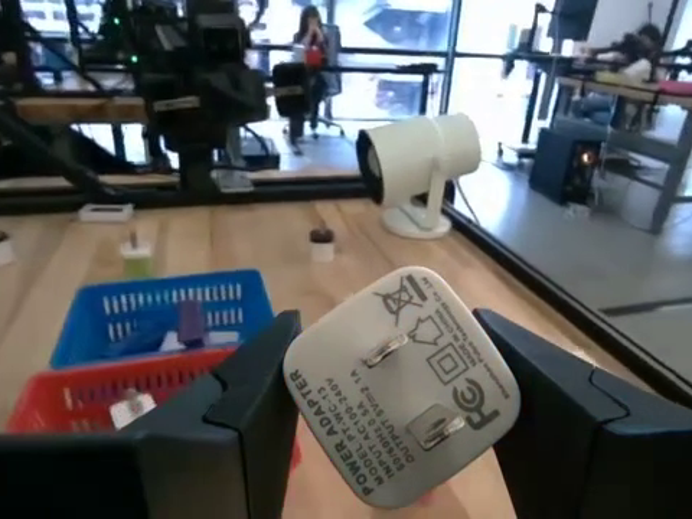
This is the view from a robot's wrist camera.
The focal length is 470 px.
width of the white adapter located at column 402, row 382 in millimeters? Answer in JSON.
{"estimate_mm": 33}

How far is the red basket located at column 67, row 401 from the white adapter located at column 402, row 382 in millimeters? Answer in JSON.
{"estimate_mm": 308}

